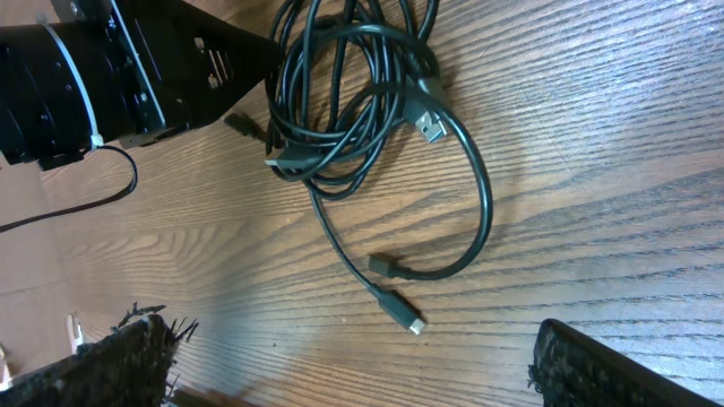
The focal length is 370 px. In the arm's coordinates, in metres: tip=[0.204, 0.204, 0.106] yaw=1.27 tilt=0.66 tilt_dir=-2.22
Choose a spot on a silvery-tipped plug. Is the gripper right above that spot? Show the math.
Silvery-tipped plug: pixel (430, 124)
Going straight down, the gripper lands at: (484, 238)
Gap right in the picture: about -0.034 m
Gap up in the picture: about 0.052 m
Picture right, in the arm's axes = (cos(yaw), sin(yaw)) = (cos(1.27), sin(1.27)) = (0.296, 0.955)
Picture up, in the arm's axes = (-sin(yaw), cos(yaw)) = (-0.955, 0.296)
Move = gap right * picture right + gap up * picture up = -0.034 * (0.296, 0.955) + 0.052 * (-0.955, 0.296) = (-0.060, -0.017) m
Goal = tip + move = (0.204, 0.204) + (-0.060, -0.017) = (0.144, 0.187) m
Distance to move = sqrt((-0.060)^2 + (-0.017)^2) = 0.062 m
Lined up (within 0.02 m)? 0.062 >= 0.02, so no
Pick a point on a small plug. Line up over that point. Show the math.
Small plug: pixel (385, 266)
Going straight down, the gripper lands at: (484, 238)
Gap right in the picture: about -0.062 m
Gap up in the picture: about -0.034 m
Picture right, in the arm's axes = (cos(yaw), sin(yaw)) = (cos(1.27), sin(1.27)) = (0.296, 0.955)
Picture up, in the arm's axes = (-sin(yaw), cos(yaw)) = (-0.955, 0.296)
Move = gap right * picture right + gap up * picture up = -0.062 * (0.296, 0.955) + (-0.034) * (-0.955, 0.296) = (0.014, -0.069) m
Goal = tip + move = (0.204, 0.204) + (0.014, -0.069) = (0.218, 0.135) m
Distance to move = sqrt(0.014^2 + (-0.069)^2) = 0.070 m
Lined up to begin with (within 0.02 m)? 0.070 >= 0.02, so no
